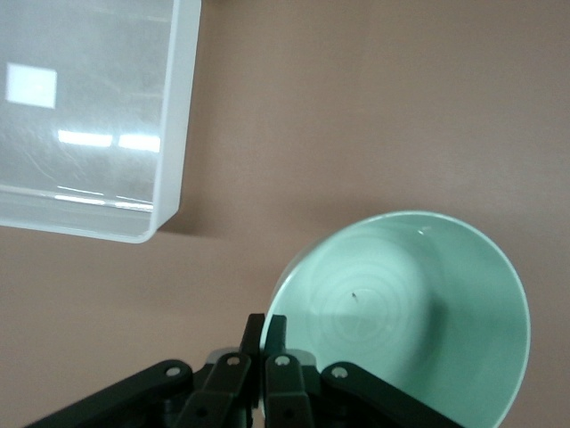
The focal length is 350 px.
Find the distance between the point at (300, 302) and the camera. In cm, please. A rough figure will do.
21 centimetres.

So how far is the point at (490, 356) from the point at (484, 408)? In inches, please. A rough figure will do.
1 inch.

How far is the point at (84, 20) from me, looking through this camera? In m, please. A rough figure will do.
0.33 metres.

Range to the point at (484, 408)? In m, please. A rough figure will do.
0.15 metres.

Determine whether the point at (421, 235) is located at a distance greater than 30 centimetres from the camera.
No.

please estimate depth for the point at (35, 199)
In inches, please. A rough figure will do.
13 inches.

